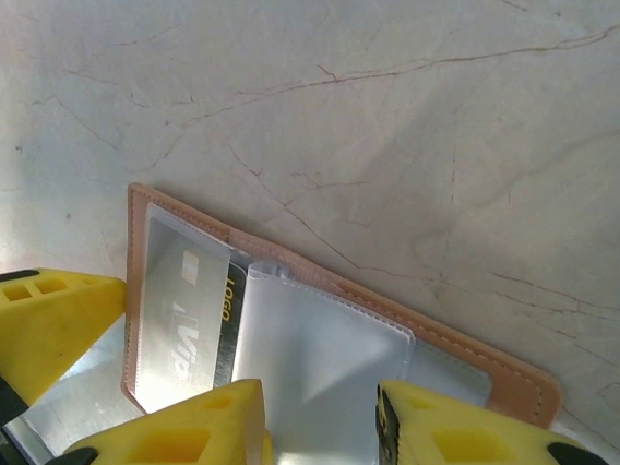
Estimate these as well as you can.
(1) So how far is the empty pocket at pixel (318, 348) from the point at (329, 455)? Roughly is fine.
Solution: Around 3 cm.
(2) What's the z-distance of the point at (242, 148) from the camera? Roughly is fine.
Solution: Around 14 cm.
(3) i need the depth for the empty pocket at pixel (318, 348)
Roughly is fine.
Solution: Around 12 cm.
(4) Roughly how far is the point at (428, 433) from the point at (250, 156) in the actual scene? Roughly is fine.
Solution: Around 10 cm.
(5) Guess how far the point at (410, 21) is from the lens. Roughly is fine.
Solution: Around 10 cm.
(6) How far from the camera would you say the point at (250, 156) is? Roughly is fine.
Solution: Around 14 cm.
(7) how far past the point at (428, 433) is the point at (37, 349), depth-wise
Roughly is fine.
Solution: Around 10 cm.
